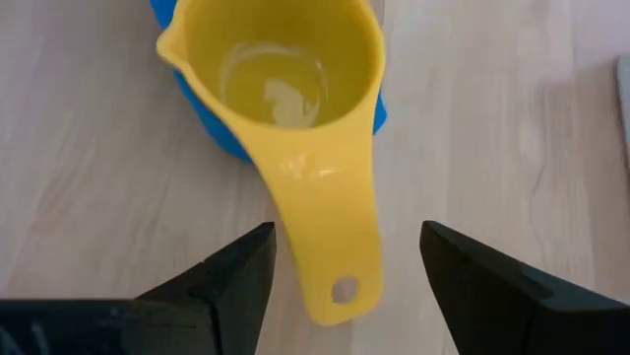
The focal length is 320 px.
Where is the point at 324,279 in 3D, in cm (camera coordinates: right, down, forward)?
(0.2, 3.1, 10.1)

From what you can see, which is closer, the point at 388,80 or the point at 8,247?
the point at 8,247

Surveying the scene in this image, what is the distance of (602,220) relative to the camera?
0.188 meters

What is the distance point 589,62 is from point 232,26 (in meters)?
0.245

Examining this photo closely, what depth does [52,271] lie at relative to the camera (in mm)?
124

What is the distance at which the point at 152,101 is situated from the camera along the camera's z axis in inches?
5.87

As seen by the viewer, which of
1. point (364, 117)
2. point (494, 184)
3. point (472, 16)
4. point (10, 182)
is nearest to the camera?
point (364, 117)

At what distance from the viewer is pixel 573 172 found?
193 millimetres

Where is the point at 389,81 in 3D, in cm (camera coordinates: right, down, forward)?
(4.1, -5.6, 18.1)

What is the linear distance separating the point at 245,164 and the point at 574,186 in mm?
194

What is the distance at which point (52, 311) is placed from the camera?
35 millimetres

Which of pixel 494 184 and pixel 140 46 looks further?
pixel 494 184

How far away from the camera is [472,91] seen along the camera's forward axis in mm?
192

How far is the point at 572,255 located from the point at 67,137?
26.3 centimetres

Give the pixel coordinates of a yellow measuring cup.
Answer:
(285, 89)

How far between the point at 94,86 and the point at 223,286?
0.134 metres

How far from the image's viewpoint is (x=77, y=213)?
13.1 cm

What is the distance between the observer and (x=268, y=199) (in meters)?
0.149
